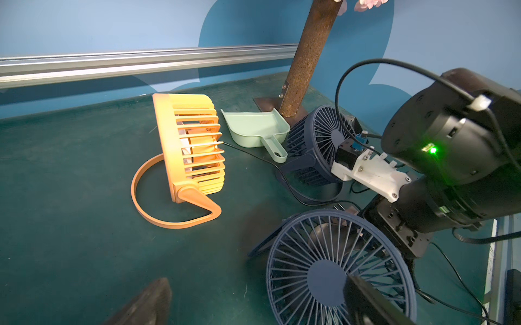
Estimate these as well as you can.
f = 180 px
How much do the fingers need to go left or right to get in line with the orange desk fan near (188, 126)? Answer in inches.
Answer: Left by 2.9 inches
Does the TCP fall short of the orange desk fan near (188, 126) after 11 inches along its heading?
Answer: No
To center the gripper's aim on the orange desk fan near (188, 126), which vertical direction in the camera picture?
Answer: Up
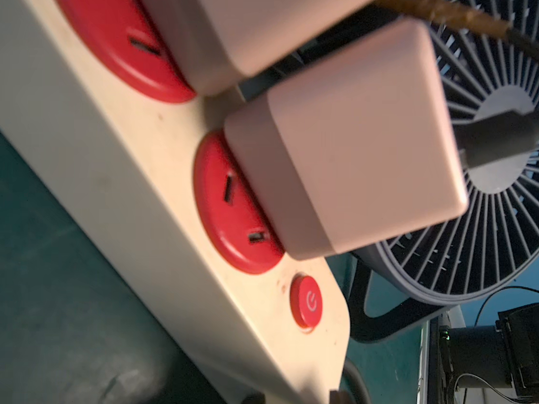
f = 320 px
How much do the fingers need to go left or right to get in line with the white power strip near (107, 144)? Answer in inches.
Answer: Left by 1.4 inches
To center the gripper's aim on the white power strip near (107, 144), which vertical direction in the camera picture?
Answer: Up
